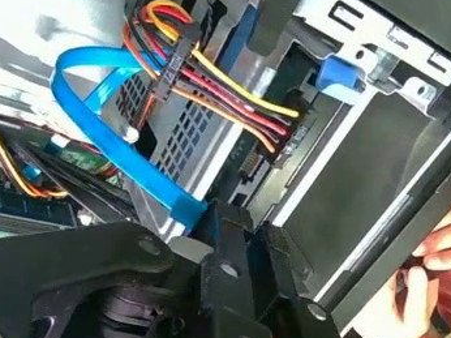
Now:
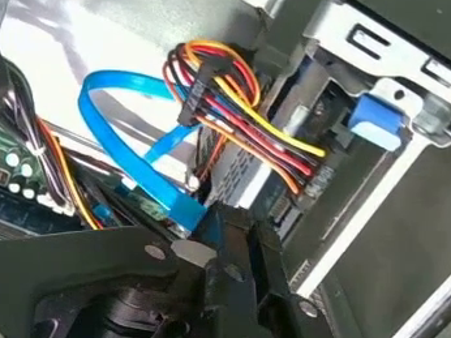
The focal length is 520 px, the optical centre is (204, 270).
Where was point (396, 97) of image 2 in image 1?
[357, 57]
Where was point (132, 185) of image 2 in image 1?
[64, 143]
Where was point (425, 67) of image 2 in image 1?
[390, 33]
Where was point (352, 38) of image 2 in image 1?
[333, 13]
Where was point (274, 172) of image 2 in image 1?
[247, 133]
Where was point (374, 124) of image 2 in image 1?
[342, 85]
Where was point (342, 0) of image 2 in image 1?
out of view
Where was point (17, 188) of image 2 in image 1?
out of view
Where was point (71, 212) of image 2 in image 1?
out of view
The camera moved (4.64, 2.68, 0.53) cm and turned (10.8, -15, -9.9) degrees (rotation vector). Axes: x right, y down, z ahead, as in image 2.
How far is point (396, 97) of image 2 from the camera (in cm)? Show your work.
Match in image 1: (357, 57)
Lens distortion: small
With the camera's turn undone = (357, 57) rotated by (-10.8, 15, 9.9) degrees = (537, 188)
Parallax in x = 537 - 396 = 141 px
Pixels from centre = 537 - 204 = 333 px
Depth = (focal length * move right - pixels from centre * move ahead) / parallax = (520 * 4.64 - 333 * 0.53) / 141 = (2412.8 - 176.49) / 141 = 2236.31 / 141 = 15.9 cm
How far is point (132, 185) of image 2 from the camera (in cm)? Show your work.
Match in image 1: (64, 143)
Lens distortion: small
With the camera's turn undone = (64, 143) rotated by (-10.8, 15, 9.9) degrees = (219, 236)
Parallax in x = 219 - 132 = 87 px
Pixels from centre = 219 - 204 = 15 px
Depth = (focal length * move right - pixels from centre * move ahead) / parallax = (520 * 4.64 - 15 * 0.53) / 87 = (2412.8 - 7.95) / 87 = 2404.85 / 87 = 27.6 cm
